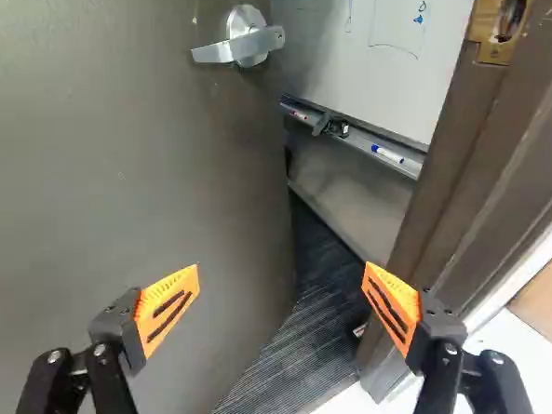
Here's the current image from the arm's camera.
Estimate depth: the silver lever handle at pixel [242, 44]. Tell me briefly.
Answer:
30.1 centimeters.
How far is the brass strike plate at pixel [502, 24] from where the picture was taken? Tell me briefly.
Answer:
Looks like 18.6 centimeters.
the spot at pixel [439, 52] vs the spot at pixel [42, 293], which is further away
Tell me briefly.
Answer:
It's the spot at pixel [439, 52].
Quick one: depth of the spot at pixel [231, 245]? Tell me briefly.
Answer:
Roughly 51.8 centimeters from the viewpoint.
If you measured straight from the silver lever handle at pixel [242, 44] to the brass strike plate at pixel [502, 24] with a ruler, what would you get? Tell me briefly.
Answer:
~26.9 centimeters
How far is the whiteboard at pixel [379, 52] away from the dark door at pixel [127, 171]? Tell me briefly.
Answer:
approx 72.3 centimeters
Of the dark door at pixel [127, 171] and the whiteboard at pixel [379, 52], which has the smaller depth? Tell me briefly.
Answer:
The closer one is the dark door.
